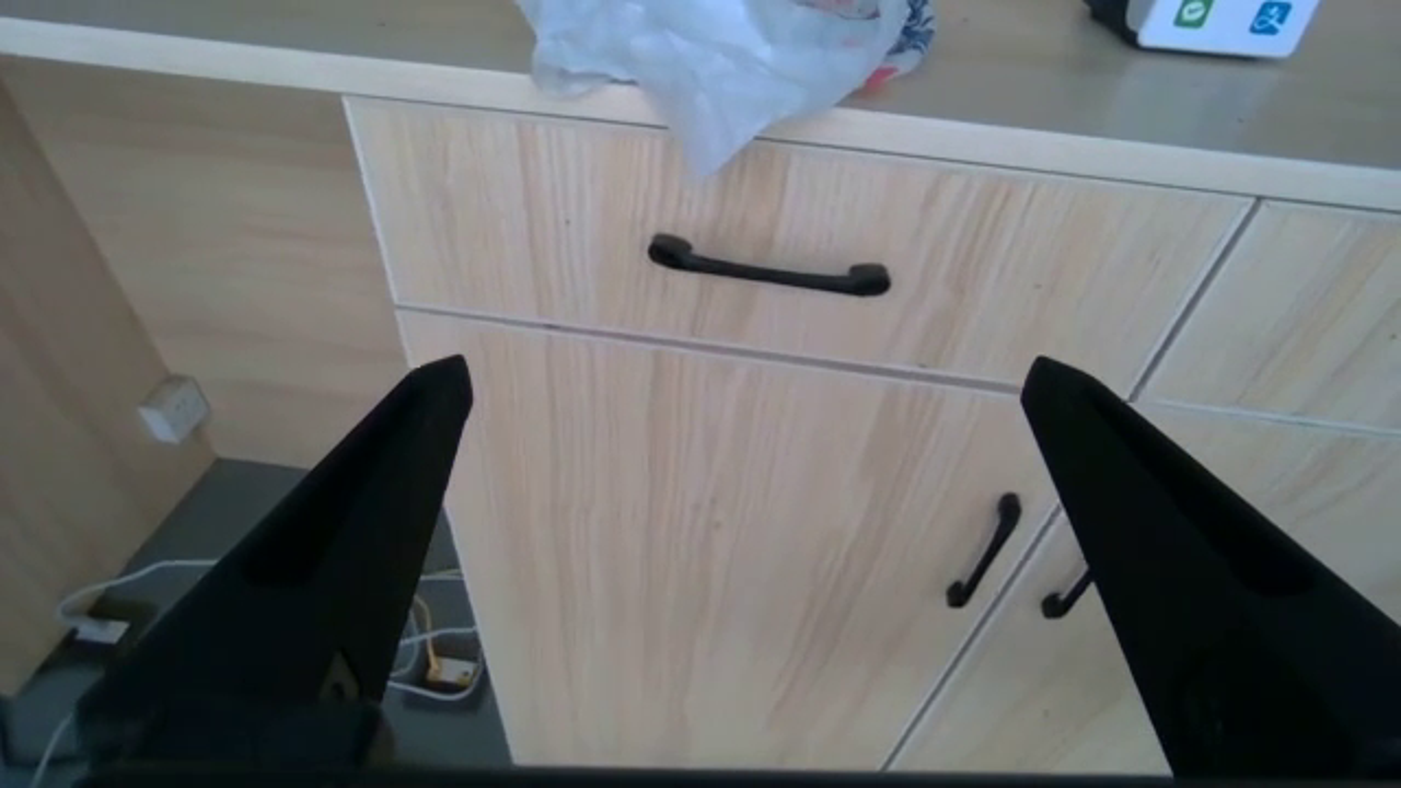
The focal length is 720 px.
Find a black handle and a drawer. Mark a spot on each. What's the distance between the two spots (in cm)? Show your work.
Black handle: pixel (863, 281), depth: about 37.2 cm
Drawer: pixel (1043, 263), depth: about 36.7 cm
Difference in the image plane: about 9.1 cm
Depth difference = 37.2 - 36.7 = 0.5 cm
Straight-line distance = sqrt(difference in the image plane^2 + depth difference^2) = sqrt(9.1^2 + 0.5^2) = 9.1 cm
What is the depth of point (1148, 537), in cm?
9.6
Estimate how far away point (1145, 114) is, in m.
0.350
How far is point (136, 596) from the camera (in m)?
1.157
